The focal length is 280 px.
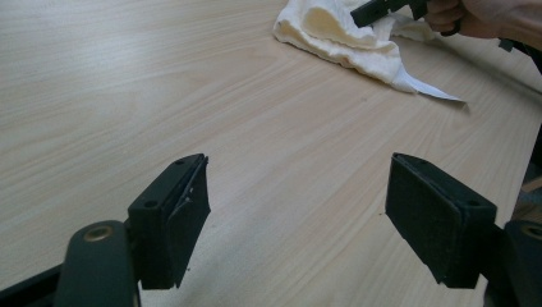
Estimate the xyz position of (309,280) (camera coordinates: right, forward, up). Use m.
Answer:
(0.021, 0.153, -0.070)

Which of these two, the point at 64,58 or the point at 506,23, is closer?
the point at 64,58

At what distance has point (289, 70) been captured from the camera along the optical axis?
264mm

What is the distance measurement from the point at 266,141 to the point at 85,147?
0.379 feet

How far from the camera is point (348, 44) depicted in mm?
293

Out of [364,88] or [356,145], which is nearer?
[356,145]

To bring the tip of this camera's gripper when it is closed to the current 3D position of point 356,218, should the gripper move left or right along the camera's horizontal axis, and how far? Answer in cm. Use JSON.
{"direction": "right", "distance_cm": 4.7}

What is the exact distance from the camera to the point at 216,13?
0.961 ft

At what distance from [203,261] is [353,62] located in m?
0.238

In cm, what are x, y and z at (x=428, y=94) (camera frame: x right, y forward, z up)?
(17.1, 29.9, 6.5)

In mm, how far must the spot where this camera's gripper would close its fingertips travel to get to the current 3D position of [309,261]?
72

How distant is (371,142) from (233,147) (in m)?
0.117

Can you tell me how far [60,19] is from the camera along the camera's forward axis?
0.227m

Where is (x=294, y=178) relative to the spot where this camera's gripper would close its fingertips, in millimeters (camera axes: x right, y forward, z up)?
(6, 78, -9)

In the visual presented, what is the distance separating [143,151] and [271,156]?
0.084m

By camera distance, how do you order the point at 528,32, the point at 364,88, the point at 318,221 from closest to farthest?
the point at 318,221
the point at 364,88
the point at 528,32

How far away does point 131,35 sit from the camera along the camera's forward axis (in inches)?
9.35

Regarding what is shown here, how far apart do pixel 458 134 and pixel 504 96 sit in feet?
0.466

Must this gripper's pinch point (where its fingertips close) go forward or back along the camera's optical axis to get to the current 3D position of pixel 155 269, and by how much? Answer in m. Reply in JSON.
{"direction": "back", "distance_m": 0.044}

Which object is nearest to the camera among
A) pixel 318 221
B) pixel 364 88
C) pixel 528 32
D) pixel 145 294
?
pixel 145 294

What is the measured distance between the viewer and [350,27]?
0.985 feet

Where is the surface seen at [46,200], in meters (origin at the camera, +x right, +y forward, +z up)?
(-0.117, 0.143, -0.024)

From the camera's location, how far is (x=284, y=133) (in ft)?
0.701

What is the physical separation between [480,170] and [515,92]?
19.9 cm

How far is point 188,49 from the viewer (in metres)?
0.245

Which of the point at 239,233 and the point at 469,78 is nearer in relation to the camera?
the point at 239,233

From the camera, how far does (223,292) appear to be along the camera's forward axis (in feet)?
0.457
